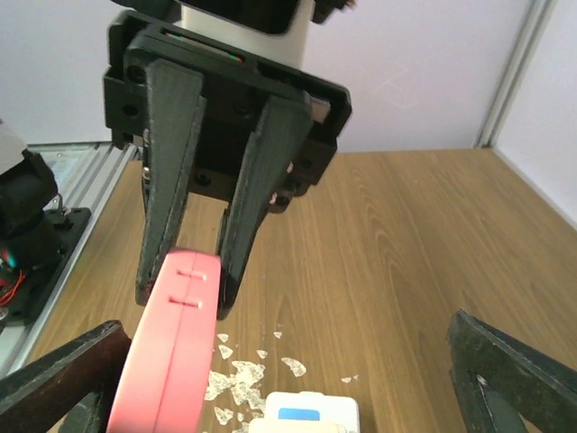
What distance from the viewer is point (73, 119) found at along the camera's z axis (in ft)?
2.167

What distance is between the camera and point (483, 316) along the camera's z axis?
39.9 centimetres

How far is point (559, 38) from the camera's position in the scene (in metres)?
0.553

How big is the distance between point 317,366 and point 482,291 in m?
0.226

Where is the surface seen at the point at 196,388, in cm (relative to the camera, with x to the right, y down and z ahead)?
(-1.9, 3.4, 7.0)

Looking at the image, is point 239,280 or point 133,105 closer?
point 239,280

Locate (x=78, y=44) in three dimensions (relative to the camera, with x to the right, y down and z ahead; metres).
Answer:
(-0.350, -0.287, 0.578)

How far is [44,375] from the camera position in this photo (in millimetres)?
64

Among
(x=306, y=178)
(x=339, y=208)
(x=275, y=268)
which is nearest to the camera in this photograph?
(x=306, y=178)

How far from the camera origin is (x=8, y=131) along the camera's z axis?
0.356 m

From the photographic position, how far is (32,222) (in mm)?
408

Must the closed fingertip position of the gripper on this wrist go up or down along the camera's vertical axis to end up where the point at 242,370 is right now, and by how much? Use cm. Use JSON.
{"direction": "down", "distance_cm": 11.8}

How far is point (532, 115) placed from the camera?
2.029 ft

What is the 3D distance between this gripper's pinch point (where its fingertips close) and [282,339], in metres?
0.296

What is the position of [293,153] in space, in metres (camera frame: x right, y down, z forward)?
(0.001, -0.023, 0.129)

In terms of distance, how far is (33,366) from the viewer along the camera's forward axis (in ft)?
0.221

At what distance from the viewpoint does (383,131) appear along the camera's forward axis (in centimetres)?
71.7

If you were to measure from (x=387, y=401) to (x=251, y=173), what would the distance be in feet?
0.972

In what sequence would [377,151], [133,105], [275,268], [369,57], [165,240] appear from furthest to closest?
[377,151] → [369,57] → [275,268] → [133,105] → [165,240]

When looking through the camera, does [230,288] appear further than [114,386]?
Yes

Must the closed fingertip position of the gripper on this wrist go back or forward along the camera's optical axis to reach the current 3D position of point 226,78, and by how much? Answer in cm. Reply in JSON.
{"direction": "forward", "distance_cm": 3.5}

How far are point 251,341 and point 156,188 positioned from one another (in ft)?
0.980

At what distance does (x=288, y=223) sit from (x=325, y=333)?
18.6 centimetres

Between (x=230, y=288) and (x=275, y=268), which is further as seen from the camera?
(x=275, y=268)

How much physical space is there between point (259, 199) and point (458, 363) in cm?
7.6

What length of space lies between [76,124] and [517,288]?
2.540 feet

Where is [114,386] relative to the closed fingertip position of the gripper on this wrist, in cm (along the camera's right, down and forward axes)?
(-4.4, 0.9, -1.0)
